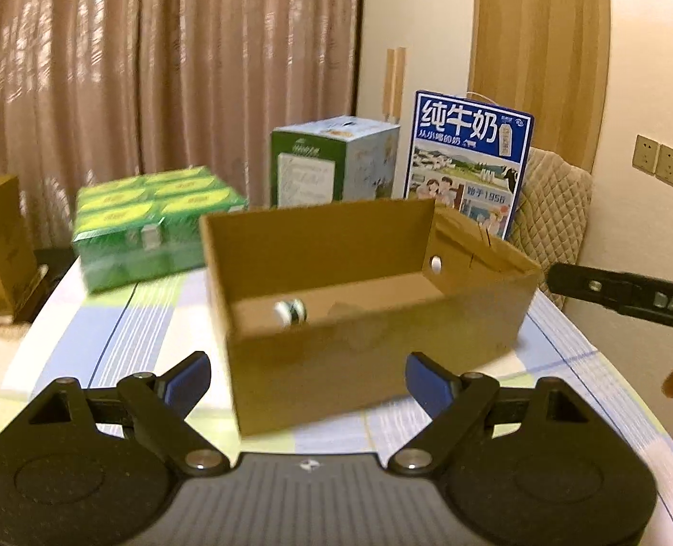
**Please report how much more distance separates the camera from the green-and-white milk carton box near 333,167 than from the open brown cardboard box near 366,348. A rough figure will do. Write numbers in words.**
Twenty-one centimetres

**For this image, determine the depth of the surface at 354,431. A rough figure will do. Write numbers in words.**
Thirty-two centimetres

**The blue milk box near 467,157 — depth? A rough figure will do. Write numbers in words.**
Sixty-one centimetres

